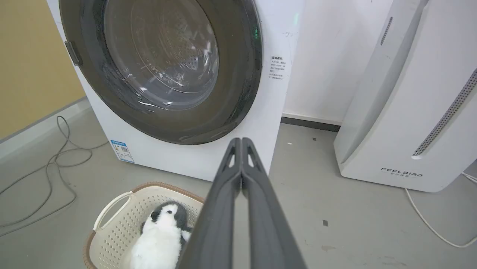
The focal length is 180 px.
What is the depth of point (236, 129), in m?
0.504
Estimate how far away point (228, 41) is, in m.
0.349
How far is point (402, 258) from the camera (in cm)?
51.9
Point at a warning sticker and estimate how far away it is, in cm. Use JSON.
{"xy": [278, 64], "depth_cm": 37.4}
